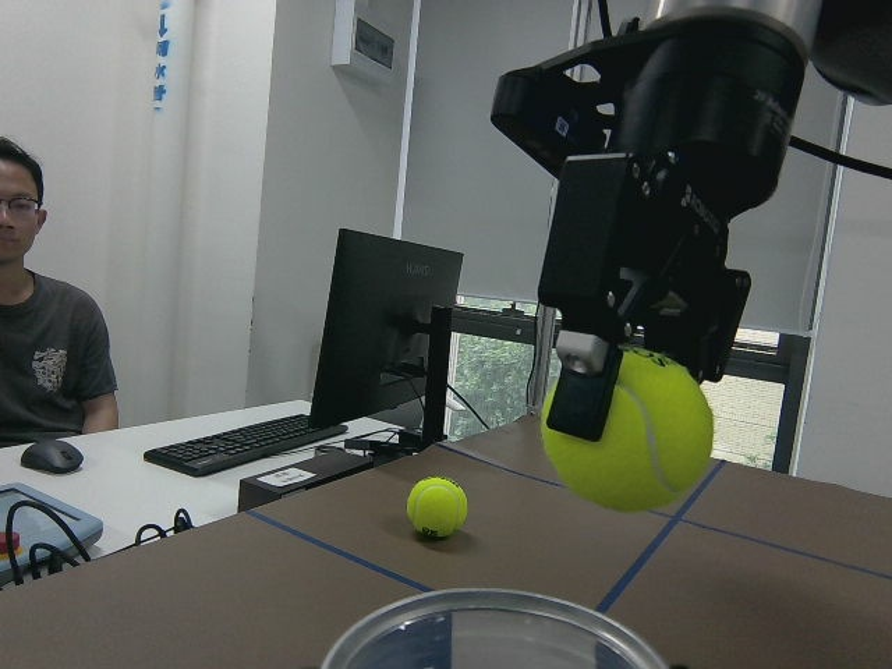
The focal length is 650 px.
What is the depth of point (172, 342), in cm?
241.8
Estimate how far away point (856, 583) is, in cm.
72.2
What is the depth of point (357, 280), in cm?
102.9
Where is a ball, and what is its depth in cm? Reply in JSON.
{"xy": [651, 452], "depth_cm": 26.0}
